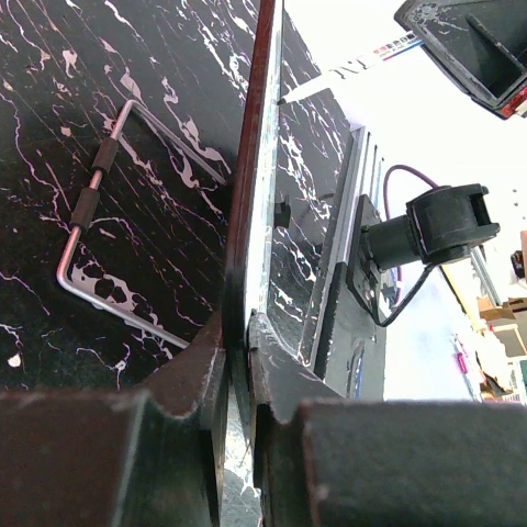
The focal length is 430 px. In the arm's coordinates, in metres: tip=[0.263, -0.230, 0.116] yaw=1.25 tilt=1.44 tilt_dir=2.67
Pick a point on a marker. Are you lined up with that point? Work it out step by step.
Marker: at (410, 41)
Going straight down, the gripper lands at: (71, 373)
Offset right in the image ~ 0.085 m
Offset up in the image ~ 0.197 m
Image right, in the arm's axes = (cos(yaw), sin(yaw)) = (cos(1.25), sin(1.25)) = (0.315, 0.949)
Image up, in the arm's axes = (-sin(yaw), cos(yaw)) = (-0.949, 0.315)
Move = offset right * image right + offset up * image up = 0.085 * (0.315, 0.949) + 0.197 * (-0.949, 0.315) = (-0.160, 0.143) m
New position = tip + move = (0.263, -0.230) + (-0.160, 0.143) = (0.103, -0.087) m
Distance to move = sqrt((-0.160)**2 + 0.143**2) = 0.215 m
Lined up (within 0.02 m)? 0.215 >= 0.02, so no
